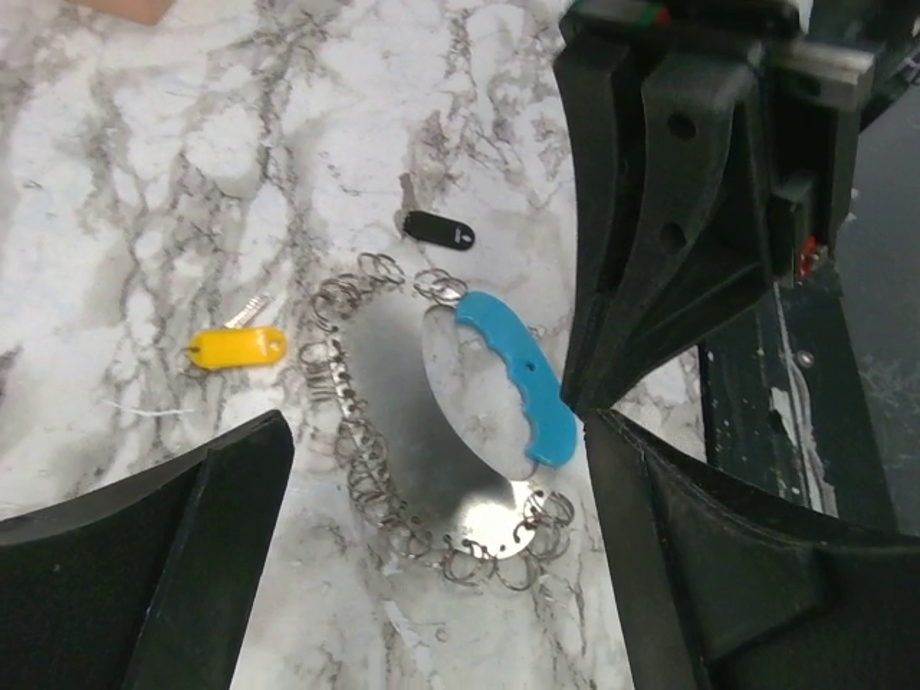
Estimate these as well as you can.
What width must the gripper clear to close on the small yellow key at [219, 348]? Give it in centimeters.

My estimate is 2.0 cm.

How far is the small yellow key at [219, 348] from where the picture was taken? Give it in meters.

The camera is 0.289 m from the small yellow key at [219, 348].

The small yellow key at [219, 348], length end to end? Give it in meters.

Probably 0.048 m.

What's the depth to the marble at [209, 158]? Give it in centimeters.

35.2 cm.

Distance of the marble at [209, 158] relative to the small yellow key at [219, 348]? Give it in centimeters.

Close to 13.9 cm.

